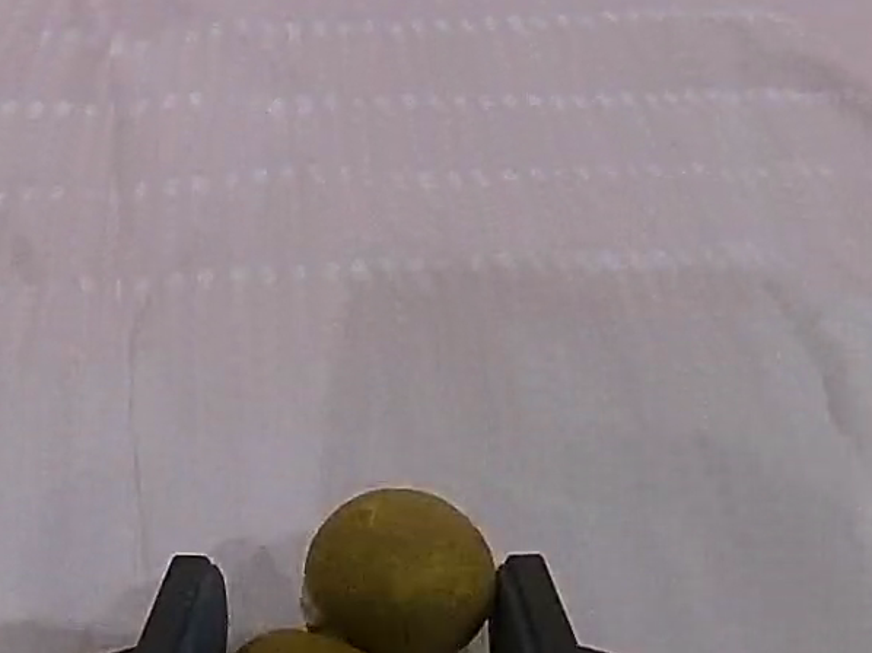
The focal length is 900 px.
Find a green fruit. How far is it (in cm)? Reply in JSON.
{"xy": [401, 569], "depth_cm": 11.1}
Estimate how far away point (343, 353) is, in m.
0.15
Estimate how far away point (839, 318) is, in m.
0.17
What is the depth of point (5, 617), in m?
0.13
